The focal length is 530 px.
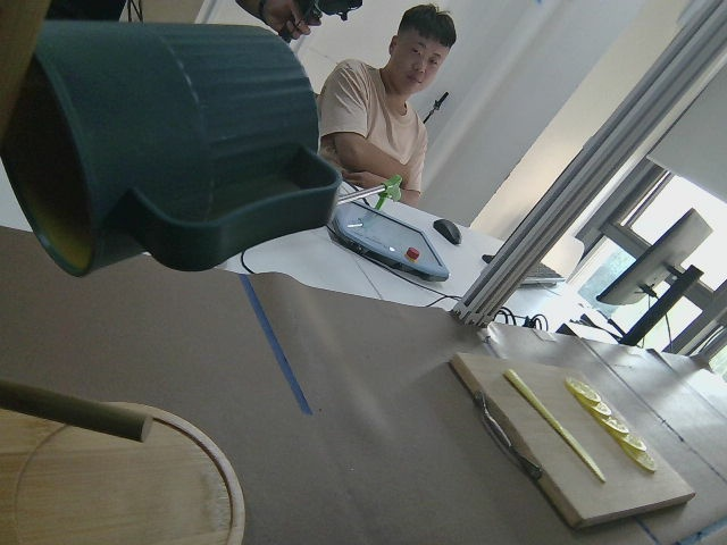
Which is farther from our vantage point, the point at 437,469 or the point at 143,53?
the point at 437,469

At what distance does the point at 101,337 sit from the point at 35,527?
0.521 feet

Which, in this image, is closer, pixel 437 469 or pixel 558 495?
pixel 437 469

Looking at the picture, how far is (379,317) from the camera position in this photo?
0.679m

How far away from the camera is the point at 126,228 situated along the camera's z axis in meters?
0.171

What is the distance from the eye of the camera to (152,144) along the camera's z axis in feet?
0.556

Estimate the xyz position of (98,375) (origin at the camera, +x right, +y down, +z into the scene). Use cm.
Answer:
(-18.5, 7.0, 36.8)

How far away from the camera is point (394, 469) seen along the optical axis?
18.10 inches

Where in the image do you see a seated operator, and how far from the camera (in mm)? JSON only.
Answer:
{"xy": [375, 102], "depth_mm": 1769}

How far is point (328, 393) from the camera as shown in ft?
1.621

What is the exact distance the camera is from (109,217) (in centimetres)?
16.5

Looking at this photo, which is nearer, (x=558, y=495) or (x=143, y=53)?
(x=143, y=53)

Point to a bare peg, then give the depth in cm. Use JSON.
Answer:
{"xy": [68, 410], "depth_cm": 18.0}

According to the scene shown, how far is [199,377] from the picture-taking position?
42.0 centimetres

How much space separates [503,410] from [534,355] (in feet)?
0.910

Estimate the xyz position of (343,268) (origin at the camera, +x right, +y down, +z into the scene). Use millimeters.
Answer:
(-39, -13, 1007)

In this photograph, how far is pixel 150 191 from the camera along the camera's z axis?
17.3 centimetres

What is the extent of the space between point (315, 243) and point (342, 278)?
106mm

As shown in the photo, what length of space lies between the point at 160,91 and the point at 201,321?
13.06 inches

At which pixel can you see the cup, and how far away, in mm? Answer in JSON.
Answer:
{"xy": [172, 126], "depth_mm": 174}
